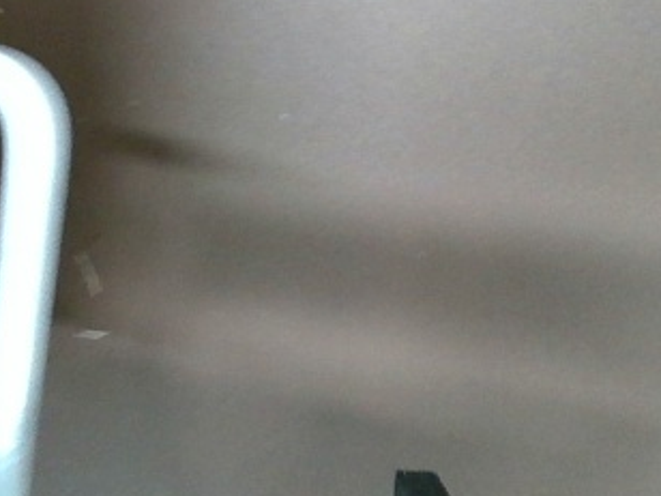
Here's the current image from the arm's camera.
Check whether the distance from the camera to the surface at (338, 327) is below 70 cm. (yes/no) yes
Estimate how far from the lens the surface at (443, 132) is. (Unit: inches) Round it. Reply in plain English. The distance from the camera to the surface at (443, 132) is 12 in.
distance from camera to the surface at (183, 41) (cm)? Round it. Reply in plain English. The distance from the camera to the surface at (183, 41) is 29 cm.
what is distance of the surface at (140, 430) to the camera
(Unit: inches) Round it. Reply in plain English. The distance from the camera to the surface at (140, 430) is 13 in.
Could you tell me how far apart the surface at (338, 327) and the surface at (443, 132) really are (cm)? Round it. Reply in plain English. The segment joining the surface at (338, 327) and the surface at (443, 132) has a length of 8 cm.
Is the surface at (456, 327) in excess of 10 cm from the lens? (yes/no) yes
